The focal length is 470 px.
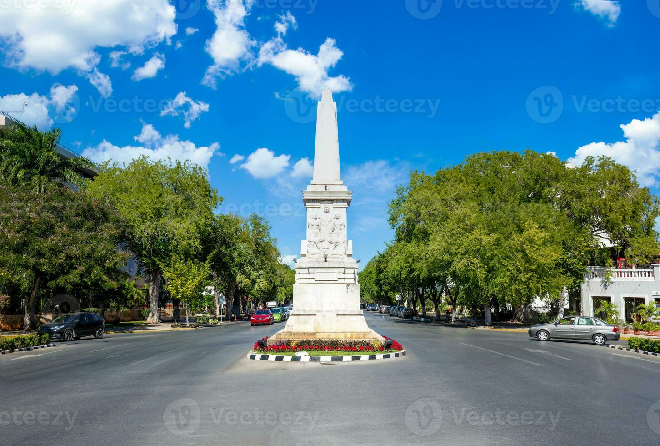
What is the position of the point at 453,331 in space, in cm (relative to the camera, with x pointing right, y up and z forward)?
(860, -756, 3259)

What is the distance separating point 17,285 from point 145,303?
81.5ft

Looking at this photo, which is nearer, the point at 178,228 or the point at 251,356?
the point at 251,356

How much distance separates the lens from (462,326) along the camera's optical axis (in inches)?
1644

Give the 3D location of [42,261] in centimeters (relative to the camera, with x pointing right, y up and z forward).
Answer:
(-1611, -218, 2623)

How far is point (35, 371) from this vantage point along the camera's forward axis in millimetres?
13328

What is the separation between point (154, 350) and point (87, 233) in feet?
44.4

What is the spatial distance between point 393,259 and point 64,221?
29.2 m

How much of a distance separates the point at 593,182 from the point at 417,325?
18919 mm

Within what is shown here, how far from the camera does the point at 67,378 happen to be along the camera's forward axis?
1177 cm

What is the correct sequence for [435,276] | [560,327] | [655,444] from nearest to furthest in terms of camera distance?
[655,444] → [560,327] → [435,276]

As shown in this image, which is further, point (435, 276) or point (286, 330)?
point (435, 276)

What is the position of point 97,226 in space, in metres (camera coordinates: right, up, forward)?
(-15.94, -0.23, 31.98)

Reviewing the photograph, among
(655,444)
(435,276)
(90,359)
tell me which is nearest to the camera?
(655,444)

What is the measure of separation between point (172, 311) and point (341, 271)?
48517mm

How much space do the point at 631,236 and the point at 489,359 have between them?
29781 millimetres

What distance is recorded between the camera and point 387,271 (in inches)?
2301

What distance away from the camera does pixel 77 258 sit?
92.1 ft

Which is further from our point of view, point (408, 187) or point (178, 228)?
point (408, 187)

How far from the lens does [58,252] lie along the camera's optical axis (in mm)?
27094

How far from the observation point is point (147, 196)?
40281 millimetres

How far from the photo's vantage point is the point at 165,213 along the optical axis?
1622 inches

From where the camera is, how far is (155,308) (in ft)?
142
